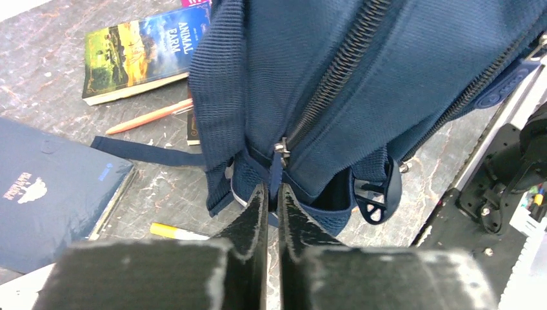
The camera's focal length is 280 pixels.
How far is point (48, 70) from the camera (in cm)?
42.2
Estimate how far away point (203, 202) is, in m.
0.359
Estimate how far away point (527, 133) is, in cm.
33.8
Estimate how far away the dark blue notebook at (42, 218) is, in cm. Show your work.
Real span ≈ 15.5 cm
Opposite edges: (25, 272), (68, 140)
Span in pixels = √((68 - 25)² + (272 - 140)²) = 139 px
Depth = focal length · real span / span in pixels = 280 · 15.5 / 139 = 31.2 cm
